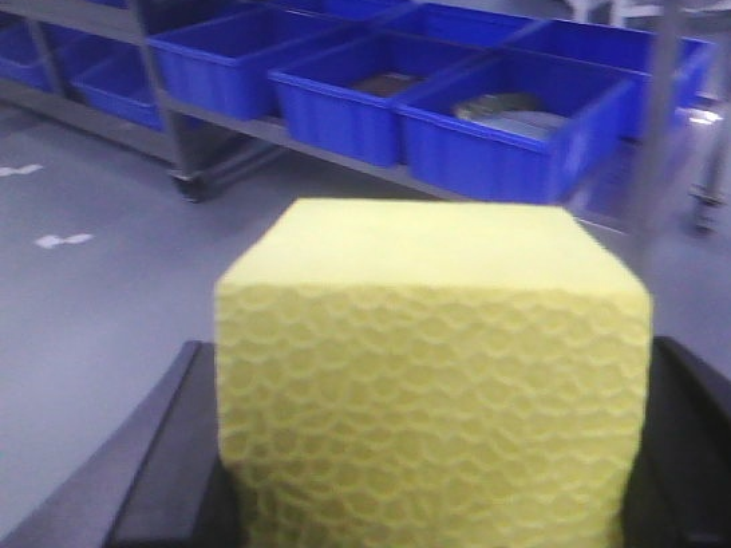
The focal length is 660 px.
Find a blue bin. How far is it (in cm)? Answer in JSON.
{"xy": [474, 160], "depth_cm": 136.5}
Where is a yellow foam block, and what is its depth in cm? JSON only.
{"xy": [433, 363], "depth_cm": 8.4}
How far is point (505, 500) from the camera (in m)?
0.090
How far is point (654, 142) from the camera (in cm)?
107.0
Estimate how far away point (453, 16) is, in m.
2.064
